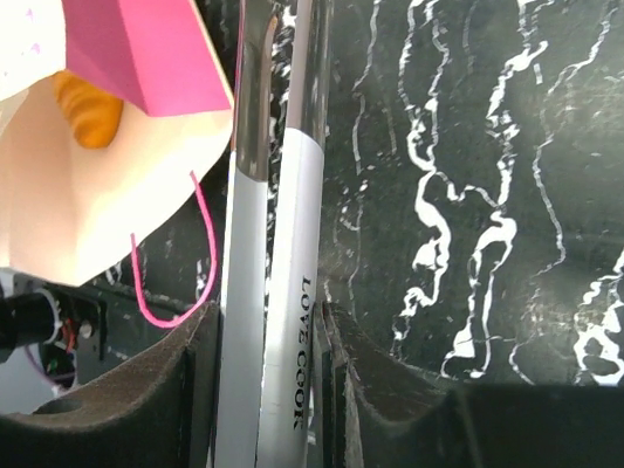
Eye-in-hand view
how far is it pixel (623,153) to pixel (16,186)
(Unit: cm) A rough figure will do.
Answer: 39 centimeters
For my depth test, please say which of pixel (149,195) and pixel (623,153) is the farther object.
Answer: pixel (149,195)
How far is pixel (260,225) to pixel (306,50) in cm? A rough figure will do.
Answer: 5 centimeters
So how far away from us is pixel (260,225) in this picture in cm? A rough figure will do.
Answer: 14 centimeters
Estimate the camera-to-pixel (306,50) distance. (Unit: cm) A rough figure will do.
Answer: 15 centimeters
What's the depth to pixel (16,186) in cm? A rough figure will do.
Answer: 36 centimeters
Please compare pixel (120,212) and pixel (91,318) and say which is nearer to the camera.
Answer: pixel (120,212)
